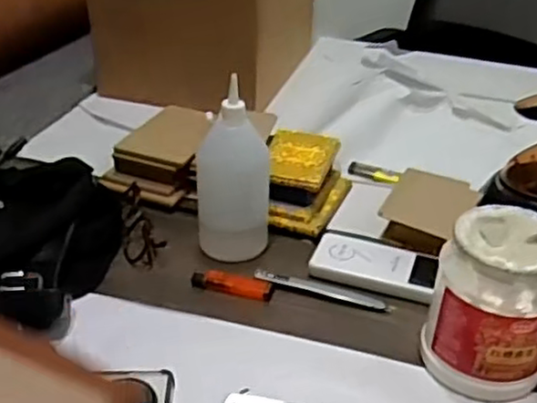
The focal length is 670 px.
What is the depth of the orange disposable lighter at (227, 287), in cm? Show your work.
Edge pixels: (191, 275), (273, 292)
Real size ≈ 8.8 cm
Size in pixels = √((273 - 191)² + (292 - 275)²) = 84 px
Distance from the camera = focal length × real size / size in pixels = 670 × 8.8 / 84 = 70.2 cm
